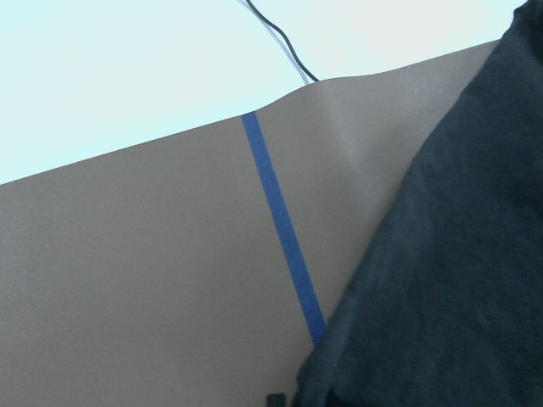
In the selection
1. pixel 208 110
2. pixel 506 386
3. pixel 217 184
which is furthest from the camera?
pixel 208 110

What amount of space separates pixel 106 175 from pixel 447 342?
0.749ft

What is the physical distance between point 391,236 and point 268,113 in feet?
0.374

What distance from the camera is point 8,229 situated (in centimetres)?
25.4

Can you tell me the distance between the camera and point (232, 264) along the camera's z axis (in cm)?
23.6

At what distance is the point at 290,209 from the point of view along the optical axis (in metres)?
0.244

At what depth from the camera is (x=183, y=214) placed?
248 millimetres

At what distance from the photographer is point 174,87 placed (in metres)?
0.306

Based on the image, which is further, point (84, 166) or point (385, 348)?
point (84, 166)

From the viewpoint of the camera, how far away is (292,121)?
263mm

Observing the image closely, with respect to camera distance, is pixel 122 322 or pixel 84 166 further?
pixel 84 166

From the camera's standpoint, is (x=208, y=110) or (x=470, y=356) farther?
(x=208, y=110)

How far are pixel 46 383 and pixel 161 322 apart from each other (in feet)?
0.237

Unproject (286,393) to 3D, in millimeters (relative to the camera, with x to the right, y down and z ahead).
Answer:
(8, 100, 211)

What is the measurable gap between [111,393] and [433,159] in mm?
233

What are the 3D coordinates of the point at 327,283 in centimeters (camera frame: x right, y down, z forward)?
(3.2, 4.5, 22.8)

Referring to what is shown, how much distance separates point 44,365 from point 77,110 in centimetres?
17.9

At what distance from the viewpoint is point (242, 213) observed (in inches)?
9.67

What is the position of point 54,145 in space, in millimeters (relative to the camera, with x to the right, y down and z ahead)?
(-158, -44, 287)

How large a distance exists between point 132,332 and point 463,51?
28.2 centimetres

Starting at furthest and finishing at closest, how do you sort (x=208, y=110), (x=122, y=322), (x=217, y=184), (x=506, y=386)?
(x=208, y=110) → (x=217, y=184) → (x=122, y=322) → (x=506, y=386)

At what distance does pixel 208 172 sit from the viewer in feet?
0.840

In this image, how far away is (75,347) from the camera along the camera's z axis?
0.746 feet
